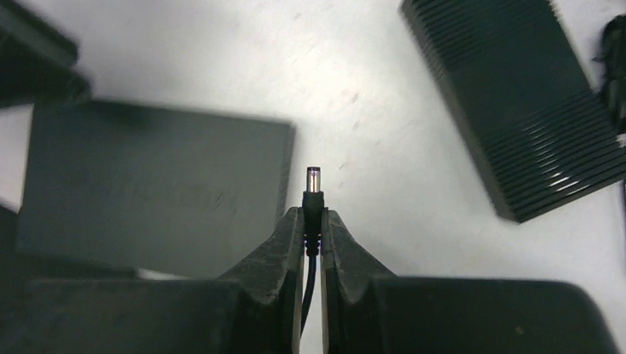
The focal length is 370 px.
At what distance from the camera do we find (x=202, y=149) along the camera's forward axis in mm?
212

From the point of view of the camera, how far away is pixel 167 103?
239mm

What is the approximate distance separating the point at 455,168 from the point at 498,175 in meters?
0.031

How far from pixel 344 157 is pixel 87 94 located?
0.455 feet

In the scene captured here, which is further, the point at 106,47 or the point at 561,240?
the point at 106,47

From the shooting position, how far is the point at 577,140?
186 mm

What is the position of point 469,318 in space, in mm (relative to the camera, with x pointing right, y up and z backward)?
(13, -12, -31)

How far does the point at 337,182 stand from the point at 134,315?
7.86 inches

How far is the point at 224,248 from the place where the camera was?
21.4cm

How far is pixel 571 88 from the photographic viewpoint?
0.611 ft

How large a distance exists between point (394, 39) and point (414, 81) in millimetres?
28

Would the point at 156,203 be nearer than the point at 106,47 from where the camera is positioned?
Yes

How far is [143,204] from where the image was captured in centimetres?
21.8

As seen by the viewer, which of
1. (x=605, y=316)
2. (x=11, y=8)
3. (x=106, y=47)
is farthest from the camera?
(x=106, y=47)

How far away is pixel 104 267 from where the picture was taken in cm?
24.9

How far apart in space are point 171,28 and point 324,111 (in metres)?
0.113

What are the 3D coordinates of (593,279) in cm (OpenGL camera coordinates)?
(16.7, -6.1, -21.5)

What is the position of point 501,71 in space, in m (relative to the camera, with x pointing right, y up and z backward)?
(0.099, 0.055, -0.190)

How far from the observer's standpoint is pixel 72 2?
0.243m

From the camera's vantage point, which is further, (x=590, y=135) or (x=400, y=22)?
(x=400, y=22)

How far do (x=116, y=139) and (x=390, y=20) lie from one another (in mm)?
178

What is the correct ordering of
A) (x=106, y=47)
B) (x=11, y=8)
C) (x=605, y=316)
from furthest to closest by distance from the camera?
1. (x=106, y=47)
2. (x=605, y=316)
3. (x=11, y=8)

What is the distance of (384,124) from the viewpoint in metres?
0.224
